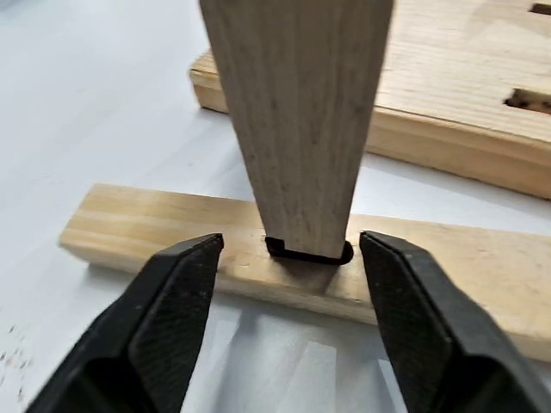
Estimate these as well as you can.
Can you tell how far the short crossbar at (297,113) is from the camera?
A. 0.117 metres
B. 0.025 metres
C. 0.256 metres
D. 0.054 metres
D
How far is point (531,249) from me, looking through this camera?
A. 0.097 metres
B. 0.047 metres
A
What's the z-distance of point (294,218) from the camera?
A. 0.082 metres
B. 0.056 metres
A
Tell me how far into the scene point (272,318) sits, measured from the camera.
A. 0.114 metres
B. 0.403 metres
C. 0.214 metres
A
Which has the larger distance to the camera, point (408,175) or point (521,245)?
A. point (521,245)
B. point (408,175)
B
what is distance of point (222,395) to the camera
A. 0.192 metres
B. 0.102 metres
B
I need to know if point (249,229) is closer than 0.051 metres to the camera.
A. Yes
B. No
B
